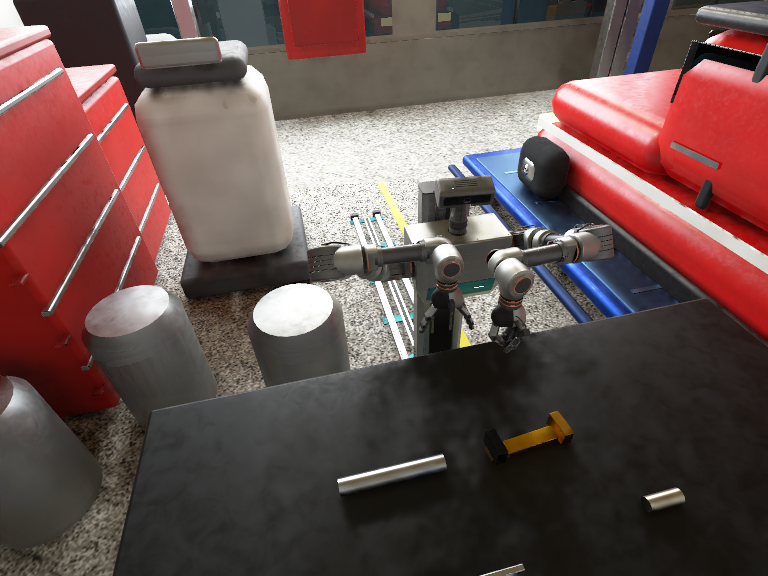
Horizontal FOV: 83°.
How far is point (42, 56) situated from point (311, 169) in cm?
270.6

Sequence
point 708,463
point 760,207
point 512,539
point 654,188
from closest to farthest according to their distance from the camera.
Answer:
point 512,539 < point 708,463 < point 760,207 < point 654,188

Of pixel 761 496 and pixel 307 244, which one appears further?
pixel 307 244

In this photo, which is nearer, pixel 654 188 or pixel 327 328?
pixel 327 328

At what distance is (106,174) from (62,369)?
127.7cm

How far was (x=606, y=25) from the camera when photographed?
5.621 meters

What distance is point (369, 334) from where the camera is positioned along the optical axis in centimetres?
274.5

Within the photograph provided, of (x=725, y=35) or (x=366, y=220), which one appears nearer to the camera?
(x=725, y=35)

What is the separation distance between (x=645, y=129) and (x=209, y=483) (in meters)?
2.913

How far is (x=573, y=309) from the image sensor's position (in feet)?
8.323

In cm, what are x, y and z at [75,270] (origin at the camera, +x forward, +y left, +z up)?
(214.6, 152.9, 8.7)

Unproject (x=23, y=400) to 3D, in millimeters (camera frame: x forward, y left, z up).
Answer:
(1664, 1386, -432)

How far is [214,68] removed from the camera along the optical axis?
2.367 m

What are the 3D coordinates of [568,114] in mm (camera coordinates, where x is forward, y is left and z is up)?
(3238, -1380, 1298)

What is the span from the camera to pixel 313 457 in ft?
3.909

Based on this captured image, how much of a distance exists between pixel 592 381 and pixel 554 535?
0.510 m

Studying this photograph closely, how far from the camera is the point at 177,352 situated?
2.056 m

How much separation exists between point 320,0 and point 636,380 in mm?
5398

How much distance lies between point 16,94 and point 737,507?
3.010 meters

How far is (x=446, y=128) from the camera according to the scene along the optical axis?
5.578m

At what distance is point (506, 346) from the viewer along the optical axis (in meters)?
1.242

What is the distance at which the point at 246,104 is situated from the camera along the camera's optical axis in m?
2.459

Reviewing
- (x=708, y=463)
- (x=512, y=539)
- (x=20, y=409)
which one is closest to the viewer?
(x=512, y=539)
